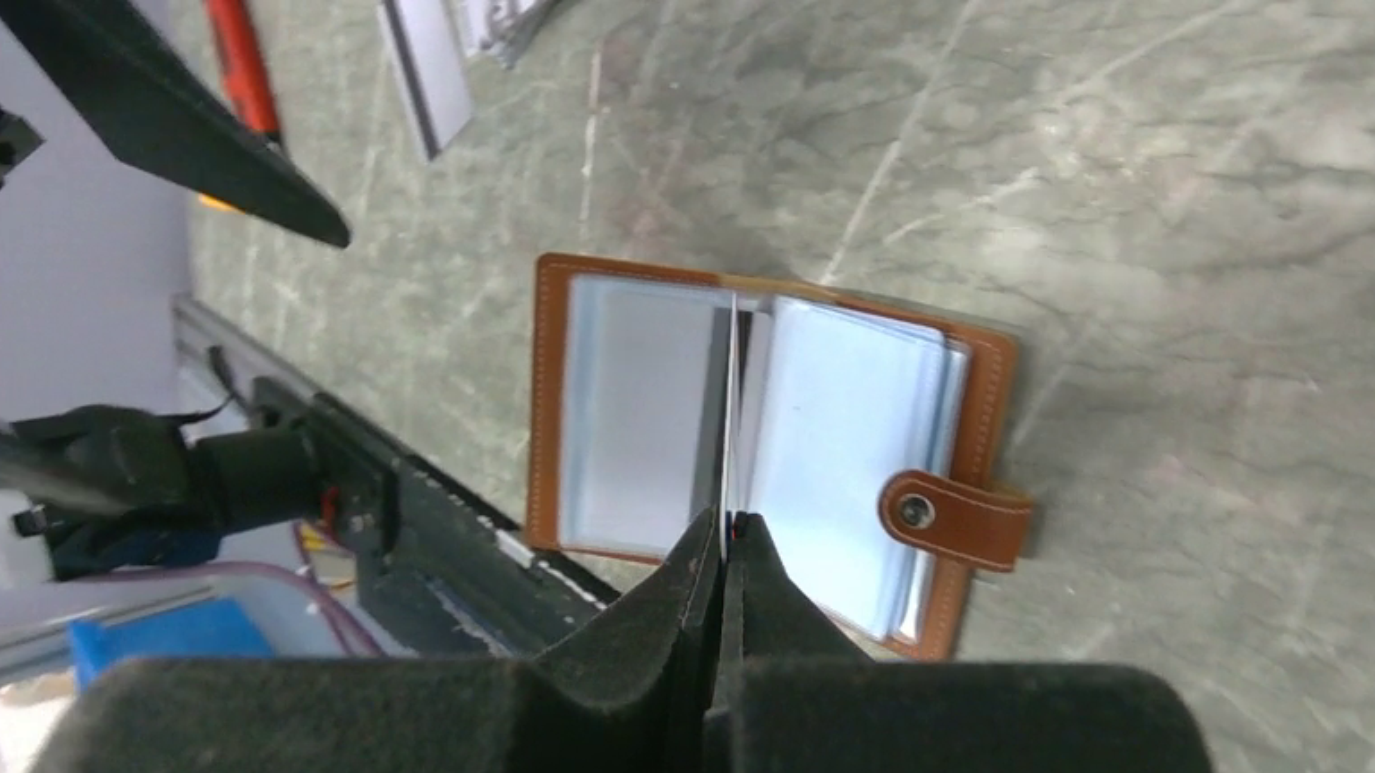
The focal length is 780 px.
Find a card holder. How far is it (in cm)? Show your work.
Position in the image: (627, 356)
Endpoints: (533, 394), (1030, 508)
Size in pixels = √((1030 - 533)² + (508 - 394)²) = 510 px
Physical size ≈ 15.8 cm
Distance from the camera = focal length × physical size / size in pixels = 780 × 15.8 / 510 = 24.2 cm
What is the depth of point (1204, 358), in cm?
18.0
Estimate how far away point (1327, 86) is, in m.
0.157
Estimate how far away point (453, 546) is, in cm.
42.5
